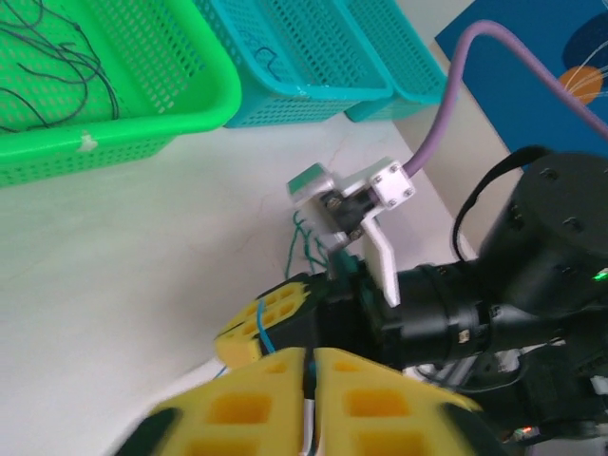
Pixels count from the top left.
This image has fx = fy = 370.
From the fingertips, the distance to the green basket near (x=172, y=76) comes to 31.4 cm.
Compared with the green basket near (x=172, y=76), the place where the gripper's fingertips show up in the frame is lower.
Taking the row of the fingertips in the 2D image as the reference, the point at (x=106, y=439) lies below it.
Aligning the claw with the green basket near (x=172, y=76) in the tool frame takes 12.1 cm to the left and 5.0 cm up.
